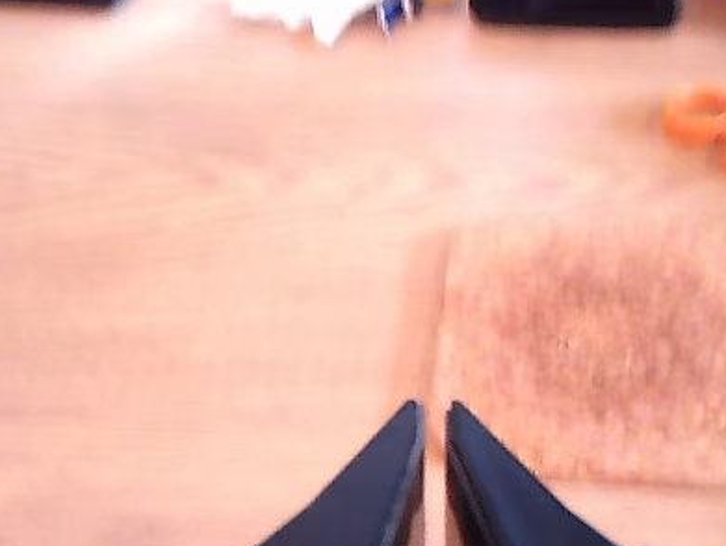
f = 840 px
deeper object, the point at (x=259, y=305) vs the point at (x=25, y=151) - the point at (x=25, y=151)
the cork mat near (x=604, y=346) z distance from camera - 26 centimeters
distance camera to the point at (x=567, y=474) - 23 centimeters
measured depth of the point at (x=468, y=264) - 29 centimeters
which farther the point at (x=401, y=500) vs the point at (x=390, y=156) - the point at (x=390, y=156)
